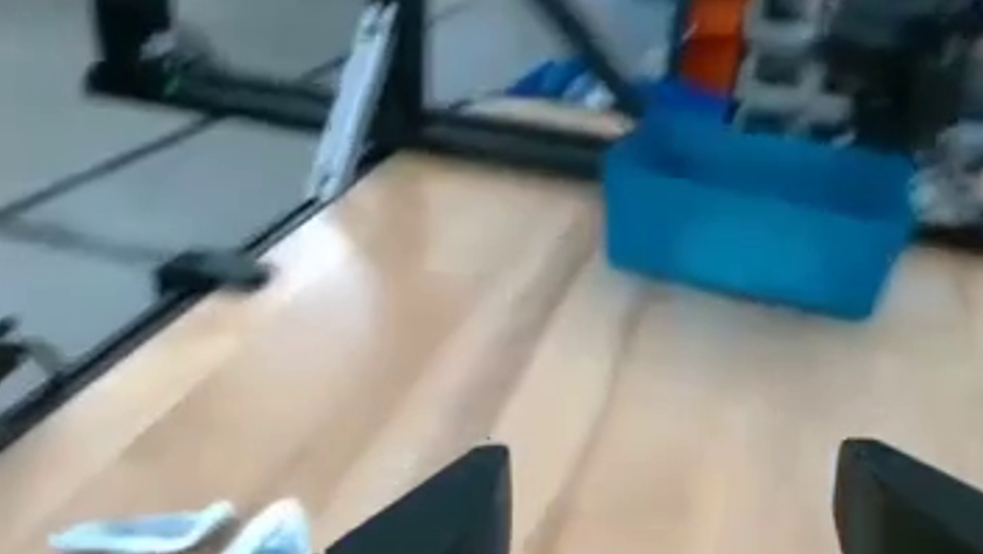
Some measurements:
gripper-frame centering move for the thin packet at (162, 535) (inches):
left 6.5, down 5.3
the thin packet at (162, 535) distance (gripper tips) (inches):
11.1
